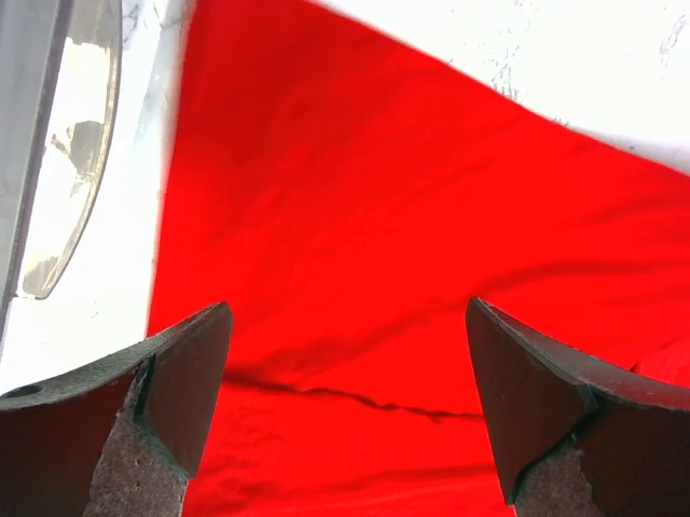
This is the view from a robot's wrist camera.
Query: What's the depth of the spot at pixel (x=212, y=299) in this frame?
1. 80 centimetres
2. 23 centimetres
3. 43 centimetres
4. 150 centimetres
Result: 2
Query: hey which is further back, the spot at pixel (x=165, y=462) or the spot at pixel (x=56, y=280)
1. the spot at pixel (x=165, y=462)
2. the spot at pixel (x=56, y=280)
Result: 2
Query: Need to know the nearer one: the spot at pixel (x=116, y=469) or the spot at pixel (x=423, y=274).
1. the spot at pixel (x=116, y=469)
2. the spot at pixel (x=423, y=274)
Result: 1
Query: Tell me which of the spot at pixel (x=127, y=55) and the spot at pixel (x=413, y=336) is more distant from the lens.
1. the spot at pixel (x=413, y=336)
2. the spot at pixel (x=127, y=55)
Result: 1
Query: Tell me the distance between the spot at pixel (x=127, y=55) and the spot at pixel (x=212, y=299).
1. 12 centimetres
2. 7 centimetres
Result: 1
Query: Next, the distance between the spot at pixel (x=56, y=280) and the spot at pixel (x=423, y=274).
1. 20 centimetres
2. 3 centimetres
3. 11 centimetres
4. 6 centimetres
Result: 1
